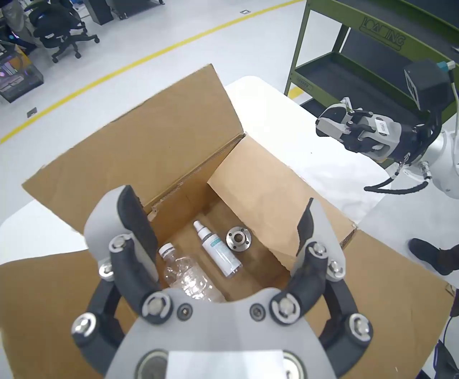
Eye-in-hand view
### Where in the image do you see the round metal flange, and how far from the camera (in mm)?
[238, 239], 379mm

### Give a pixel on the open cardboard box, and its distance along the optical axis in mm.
[153, 143], 241mm

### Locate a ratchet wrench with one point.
I can't find the ratchet wrench in this picture.

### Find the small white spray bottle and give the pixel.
[217, 249]

